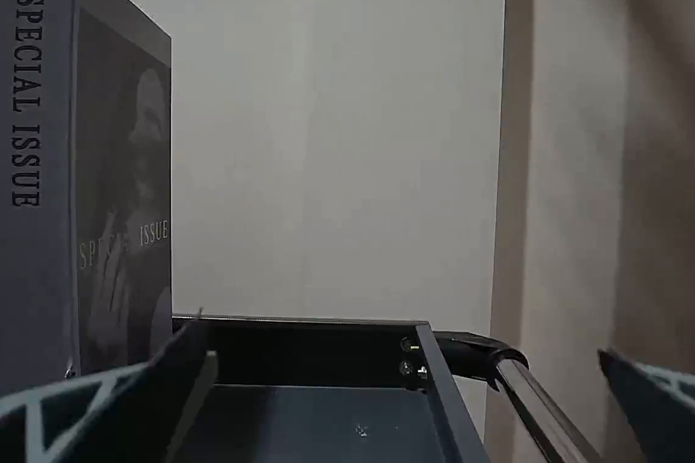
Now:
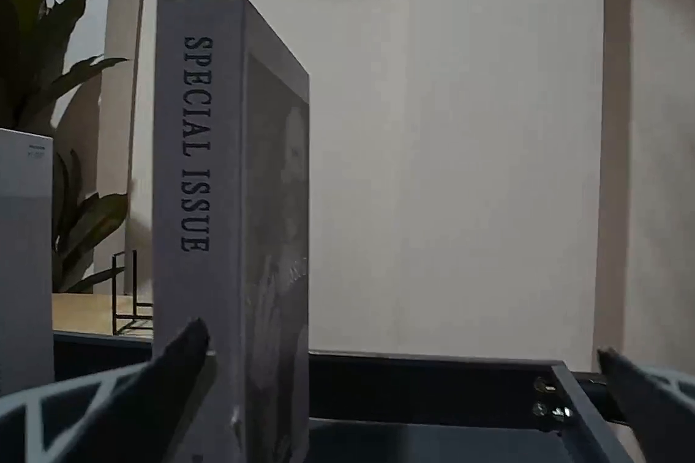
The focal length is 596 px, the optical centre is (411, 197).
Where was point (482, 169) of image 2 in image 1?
[385, 143]
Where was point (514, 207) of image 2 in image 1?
[415, 181]
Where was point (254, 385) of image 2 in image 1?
[92, 340]
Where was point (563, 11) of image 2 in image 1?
out of view
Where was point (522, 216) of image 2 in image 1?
[424, 190]
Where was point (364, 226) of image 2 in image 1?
[267, 200]
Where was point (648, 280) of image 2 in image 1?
[546, 252]
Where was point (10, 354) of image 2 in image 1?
out of view
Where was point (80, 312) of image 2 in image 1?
out of view
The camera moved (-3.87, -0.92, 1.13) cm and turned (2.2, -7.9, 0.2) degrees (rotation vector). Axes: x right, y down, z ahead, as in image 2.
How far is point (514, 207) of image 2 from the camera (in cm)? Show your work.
Match in image 1: (415, 181)
Lens distortion: small
Corrected for the turn = (415, 181) rotated by (-2.2, 7.9, -0.2) degrees = (498, 204)
Shift in x = 498 - 514 = -16 px
Pixels from centre = 498 - 411 = 87 px
Depth = (focal length * move right - pixels from centre * move ahead) / shift = (596 * (-3.87) - 87 * 1.13) / (-16) = (-2306.52 - 98.31) / (-16) = -2404.83 / (-16) = 150.3 cm
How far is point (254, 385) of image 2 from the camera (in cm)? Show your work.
Match in image 1: (92, 340)
Lens distortion: too large to triangulate
Estimated depth: about 28.1 cm
